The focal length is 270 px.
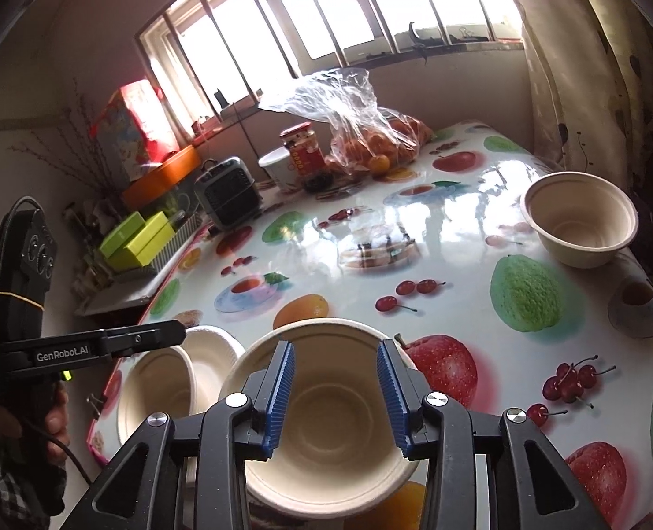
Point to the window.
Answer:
(334, 27)

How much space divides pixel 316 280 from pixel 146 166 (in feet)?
2.292

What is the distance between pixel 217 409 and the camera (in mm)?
69

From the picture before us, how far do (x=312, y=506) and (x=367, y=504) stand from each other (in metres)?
0.030

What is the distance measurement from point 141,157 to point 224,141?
0.275 metres

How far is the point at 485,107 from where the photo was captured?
0.533 meters

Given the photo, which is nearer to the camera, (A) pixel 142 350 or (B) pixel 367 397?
(A) pixel 142 350

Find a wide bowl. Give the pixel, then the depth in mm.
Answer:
(329,423), 173 mm

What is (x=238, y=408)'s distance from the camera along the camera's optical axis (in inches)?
2.77

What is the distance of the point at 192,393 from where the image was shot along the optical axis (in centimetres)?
18.1

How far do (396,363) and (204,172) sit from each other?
567 mm

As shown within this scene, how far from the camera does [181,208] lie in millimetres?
740

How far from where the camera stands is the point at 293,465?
0.143 meters

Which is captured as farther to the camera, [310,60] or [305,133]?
[310,60]

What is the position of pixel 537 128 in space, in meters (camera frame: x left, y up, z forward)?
(-0.559, 0.376, 0.492)

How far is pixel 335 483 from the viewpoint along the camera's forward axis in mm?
124

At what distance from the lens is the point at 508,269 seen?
0.712ft

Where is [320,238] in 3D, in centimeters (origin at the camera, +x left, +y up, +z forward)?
(0.8, 3.8, 38.3)

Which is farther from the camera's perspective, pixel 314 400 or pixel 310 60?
pixel 310 60
